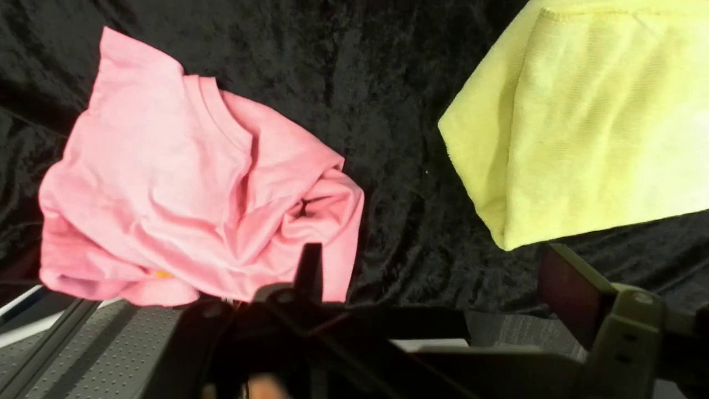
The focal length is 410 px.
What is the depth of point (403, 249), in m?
0.327
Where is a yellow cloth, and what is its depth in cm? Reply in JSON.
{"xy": [574, 122], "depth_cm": 26.0}
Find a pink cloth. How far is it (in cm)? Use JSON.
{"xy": [193, 187], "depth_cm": 28.9}
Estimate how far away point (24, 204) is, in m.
0.340
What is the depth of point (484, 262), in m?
0.324
